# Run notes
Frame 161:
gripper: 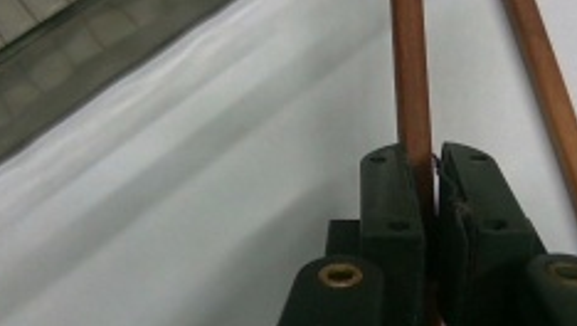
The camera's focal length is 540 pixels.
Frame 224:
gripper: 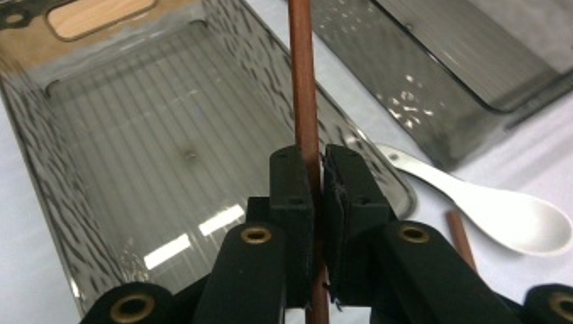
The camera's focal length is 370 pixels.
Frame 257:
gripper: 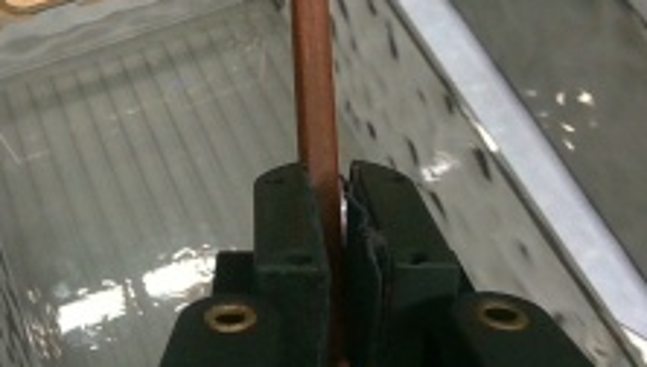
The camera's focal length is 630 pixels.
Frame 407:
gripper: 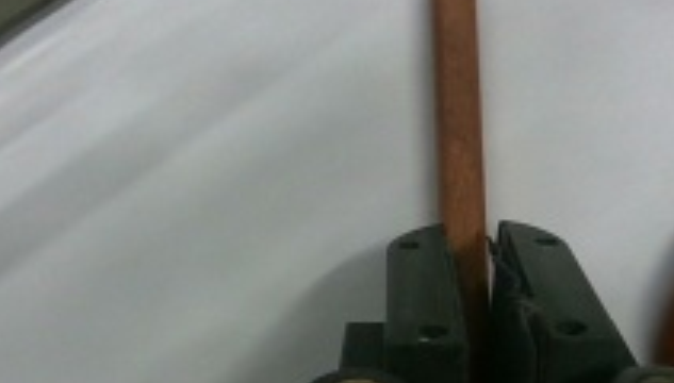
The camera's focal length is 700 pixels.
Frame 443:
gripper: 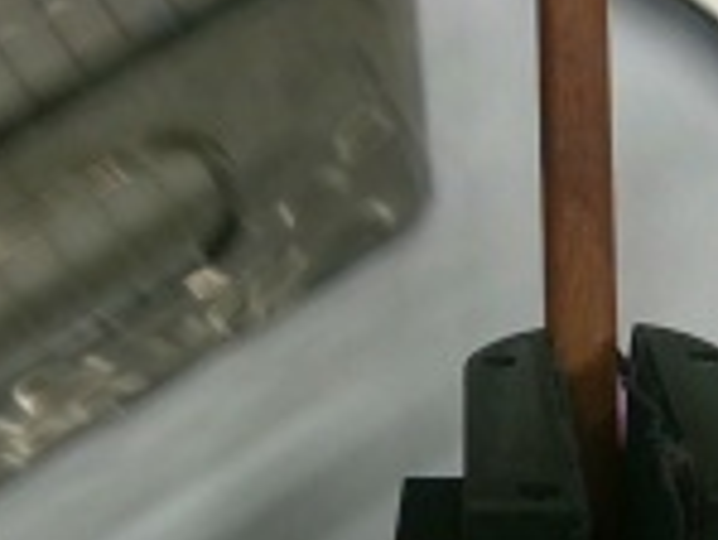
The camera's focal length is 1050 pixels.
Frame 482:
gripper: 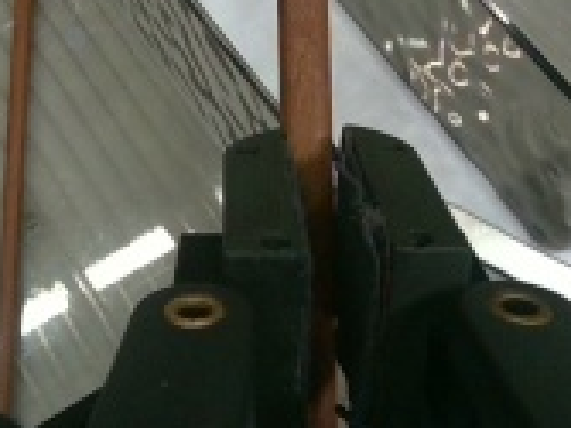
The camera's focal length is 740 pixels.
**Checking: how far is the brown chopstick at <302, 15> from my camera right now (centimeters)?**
about 9.8 centimeters

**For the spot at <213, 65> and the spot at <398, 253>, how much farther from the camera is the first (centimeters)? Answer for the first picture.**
about 7.9 centimeters

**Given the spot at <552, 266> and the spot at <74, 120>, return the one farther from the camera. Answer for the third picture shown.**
the spot at <74, 120>

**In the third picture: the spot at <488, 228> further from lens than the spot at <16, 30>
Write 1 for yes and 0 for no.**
0

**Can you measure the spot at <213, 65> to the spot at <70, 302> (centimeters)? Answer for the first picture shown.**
about 7.1 centimeters

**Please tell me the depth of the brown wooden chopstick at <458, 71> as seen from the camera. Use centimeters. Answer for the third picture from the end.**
about 11.7 centimeters

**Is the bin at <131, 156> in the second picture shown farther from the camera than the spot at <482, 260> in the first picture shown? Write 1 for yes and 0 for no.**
1

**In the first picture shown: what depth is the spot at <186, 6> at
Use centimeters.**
about 15.0 centimeters

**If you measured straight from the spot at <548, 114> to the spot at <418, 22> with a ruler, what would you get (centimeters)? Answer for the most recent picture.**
about 6.0 centimeters

